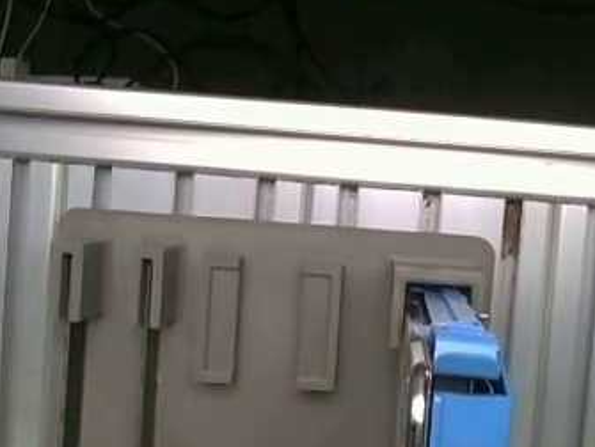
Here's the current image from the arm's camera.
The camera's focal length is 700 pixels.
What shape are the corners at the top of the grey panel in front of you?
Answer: Rounded
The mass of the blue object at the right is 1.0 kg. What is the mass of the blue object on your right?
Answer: The blue object has a mass of 1.0 kg.
Range to pixel (482, 128)? No need to be exact. Tell me briefly.
Answer: I'd say 0.33 metres.
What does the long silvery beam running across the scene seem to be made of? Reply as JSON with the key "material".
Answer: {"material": "metal"}
For this image, determine the depth of the grey slotted stand seen at (254, 430). No need to be exact. Tell me briefly.
Answer: The depth is 0.34 metres.
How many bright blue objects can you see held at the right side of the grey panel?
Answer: There is one bright blue object.
